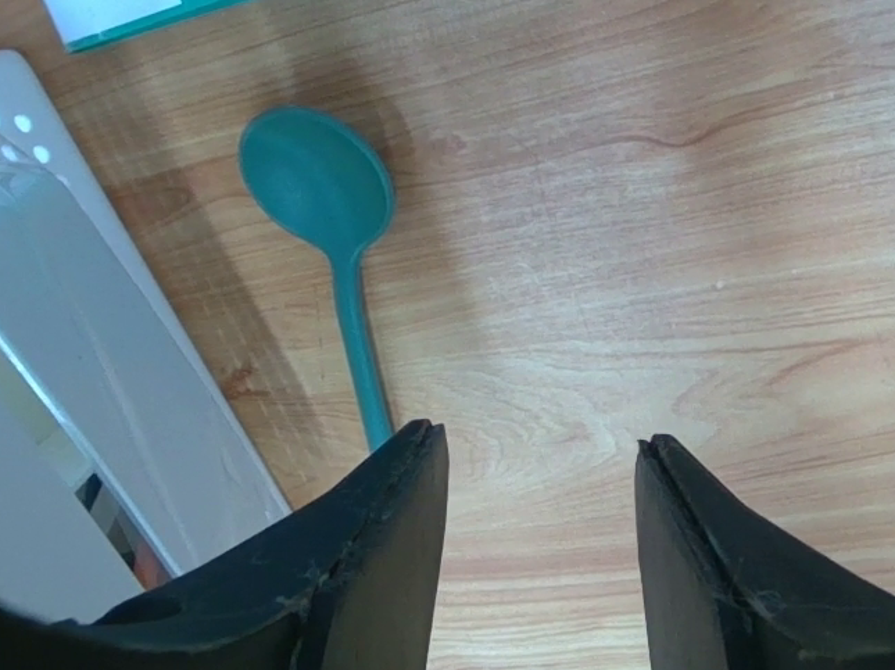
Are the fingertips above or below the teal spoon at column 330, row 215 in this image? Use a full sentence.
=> In the image, the fingertips are below the teal spoon at column 330, row 215.
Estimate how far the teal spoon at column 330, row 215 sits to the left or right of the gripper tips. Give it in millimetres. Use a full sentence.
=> The arm's lateral step to align the jaws with the teal spoon at column 330, row 215 is 57 millimetres to the left.
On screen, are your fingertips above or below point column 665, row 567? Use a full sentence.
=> The fingertips appear above point column 665, row 567 in the camera image.
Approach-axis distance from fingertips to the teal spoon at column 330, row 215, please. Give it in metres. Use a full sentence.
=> Along where the gripper points, the separation between its tips and the teal spoon at column 330, row 215 is 0.097 metres.
